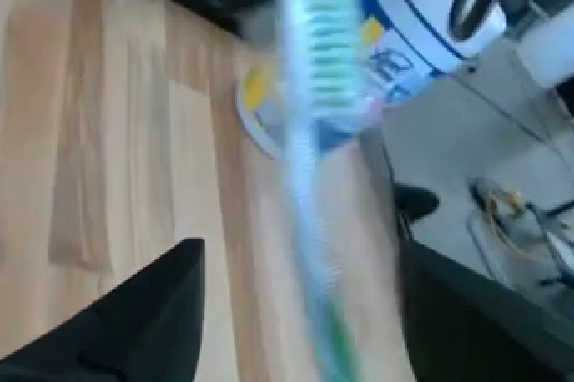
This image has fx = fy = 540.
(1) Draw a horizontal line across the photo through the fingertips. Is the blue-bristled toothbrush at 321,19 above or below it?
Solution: Above
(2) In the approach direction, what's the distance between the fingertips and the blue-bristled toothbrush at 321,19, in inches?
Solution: Approximately 0.6 in
